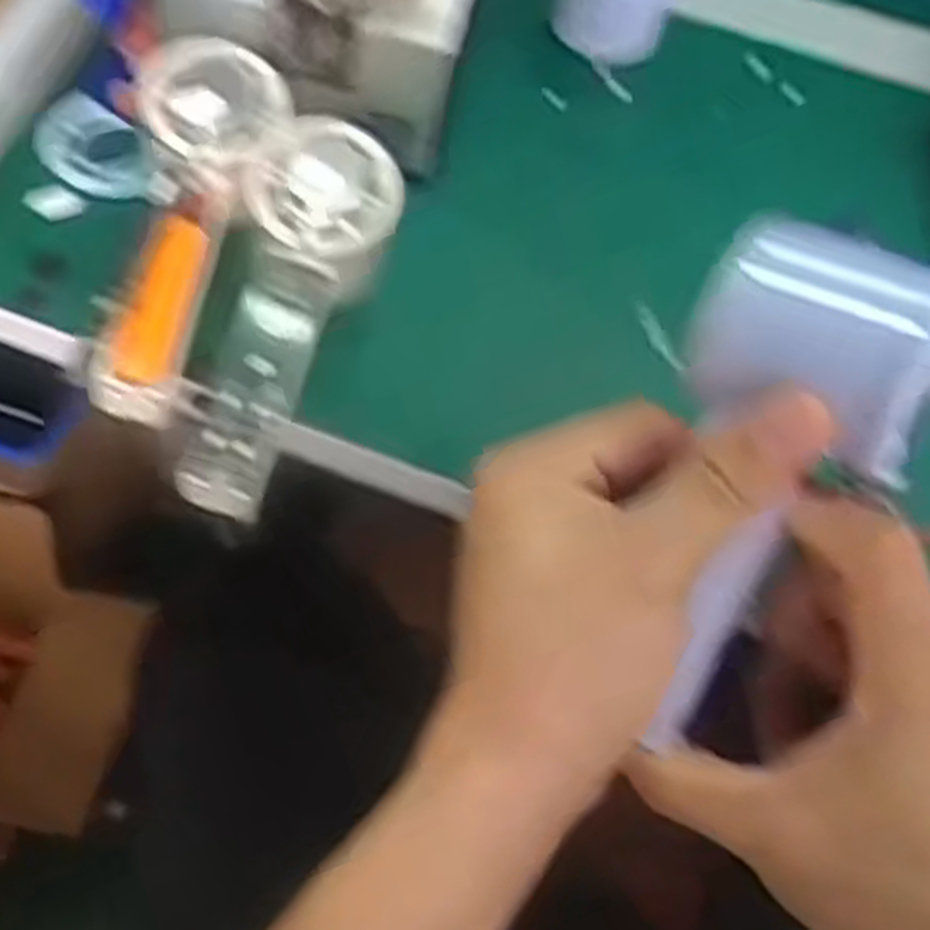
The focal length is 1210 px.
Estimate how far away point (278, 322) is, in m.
0.443
